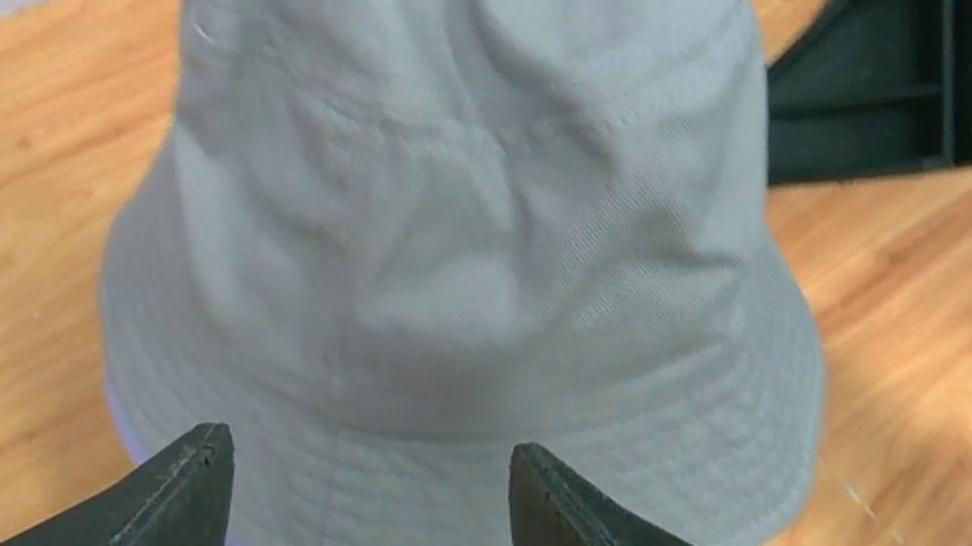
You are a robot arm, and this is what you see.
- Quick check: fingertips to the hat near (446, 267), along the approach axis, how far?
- 48 mm
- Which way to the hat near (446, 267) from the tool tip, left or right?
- right
